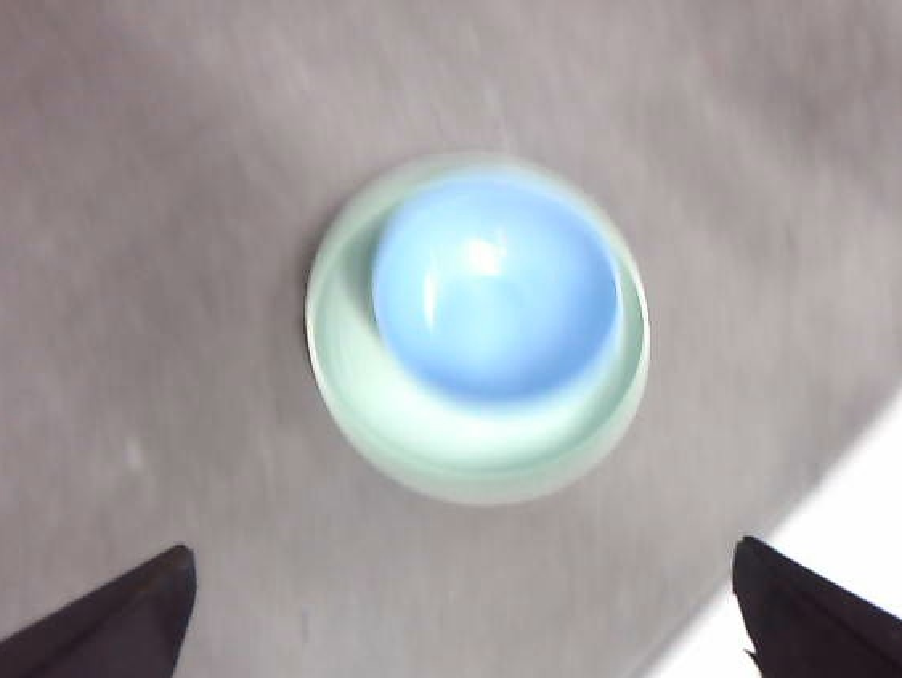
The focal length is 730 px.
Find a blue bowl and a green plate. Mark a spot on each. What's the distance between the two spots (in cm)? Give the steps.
Blue bowl: pixel (496, 285), depth ≈ 44.2 cm
Green plate: pixel (461, 453), depth ≈ 42.2 cm
Offset across the image ≈ 10.3 cm
Depth offset = 44.2 − 42.2 = 2.0 cm
Total distance = √(offset across the image² + depth offset²) = √(10.3² + 2.0²) = 10.5 cm
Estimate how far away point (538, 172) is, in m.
0.467
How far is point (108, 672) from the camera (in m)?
0.097
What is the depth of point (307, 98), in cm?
45.6
